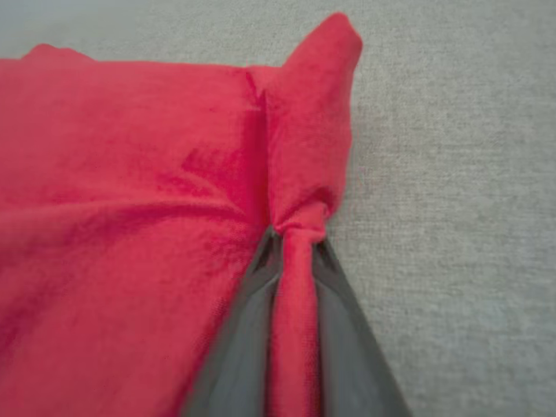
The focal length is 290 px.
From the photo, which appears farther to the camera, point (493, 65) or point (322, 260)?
point (493, 65)

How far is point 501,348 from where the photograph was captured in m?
0.072

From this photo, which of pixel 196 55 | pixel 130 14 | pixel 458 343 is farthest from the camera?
pixel 130 14

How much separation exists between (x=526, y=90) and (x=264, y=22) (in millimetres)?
153

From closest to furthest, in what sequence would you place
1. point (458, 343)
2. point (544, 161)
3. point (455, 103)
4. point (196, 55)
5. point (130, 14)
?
point (458, 343)
point (544, 161)
point (455, 103)
point (196, 55)
point (130, 14)

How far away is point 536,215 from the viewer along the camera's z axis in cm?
8.7

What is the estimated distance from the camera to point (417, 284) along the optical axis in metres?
0.083

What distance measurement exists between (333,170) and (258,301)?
0.154 feet

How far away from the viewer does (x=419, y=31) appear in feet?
0.496

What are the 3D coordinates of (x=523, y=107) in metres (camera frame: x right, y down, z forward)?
(0.098, -0.040, 0.110)

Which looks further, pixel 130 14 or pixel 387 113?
pixel 130 14

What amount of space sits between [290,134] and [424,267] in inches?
2.28

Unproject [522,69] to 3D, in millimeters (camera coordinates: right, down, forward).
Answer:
(109, -62, 122)

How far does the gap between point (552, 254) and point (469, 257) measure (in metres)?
0.023

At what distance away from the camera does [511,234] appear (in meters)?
0.085

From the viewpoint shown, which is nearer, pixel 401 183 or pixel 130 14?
pixel 401 183

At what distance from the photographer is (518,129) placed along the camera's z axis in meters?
0.104

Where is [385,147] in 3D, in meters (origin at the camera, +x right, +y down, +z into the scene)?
(0.042, -0.023, 0.110)

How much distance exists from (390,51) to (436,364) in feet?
0.464

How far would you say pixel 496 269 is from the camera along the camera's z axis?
8.1 centimetres

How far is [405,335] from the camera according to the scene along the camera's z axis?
3.05 inches

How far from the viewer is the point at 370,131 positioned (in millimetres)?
116
